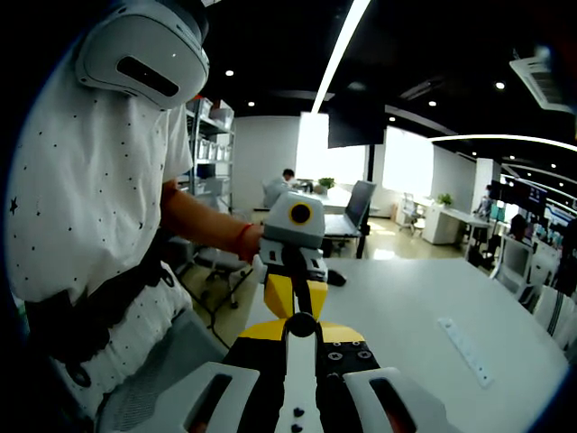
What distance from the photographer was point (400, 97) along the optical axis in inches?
113.10

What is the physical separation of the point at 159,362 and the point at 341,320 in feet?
1.466

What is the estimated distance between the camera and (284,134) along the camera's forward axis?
4.032m

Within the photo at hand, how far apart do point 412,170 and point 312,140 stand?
2.759 m

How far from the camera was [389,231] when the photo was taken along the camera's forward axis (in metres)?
3.802

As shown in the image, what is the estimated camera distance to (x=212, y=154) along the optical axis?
212.9 centimetres

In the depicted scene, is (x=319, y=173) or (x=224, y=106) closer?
(x=224, y=106)

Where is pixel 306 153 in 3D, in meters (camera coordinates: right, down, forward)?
(0.207, -1.743, 4.141)

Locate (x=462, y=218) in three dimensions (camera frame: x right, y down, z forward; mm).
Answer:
(2996, -202, 2516)

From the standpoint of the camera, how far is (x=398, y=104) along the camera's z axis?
293.9 centimetres

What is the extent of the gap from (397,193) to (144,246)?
517.3 centimetres

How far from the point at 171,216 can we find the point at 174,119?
191 millimetres

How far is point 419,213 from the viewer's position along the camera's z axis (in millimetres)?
3785

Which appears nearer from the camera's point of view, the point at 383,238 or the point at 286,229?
the point at 286,229

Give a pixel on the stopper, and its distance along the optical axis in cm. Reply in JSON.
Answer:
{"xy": [299, 326], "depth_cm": 11.1}

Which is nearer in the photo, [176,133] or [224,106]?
[176,133]

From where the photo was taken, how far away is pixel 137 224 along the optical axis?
0.543 feet

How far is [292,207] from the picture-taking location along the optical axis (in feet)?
0.779
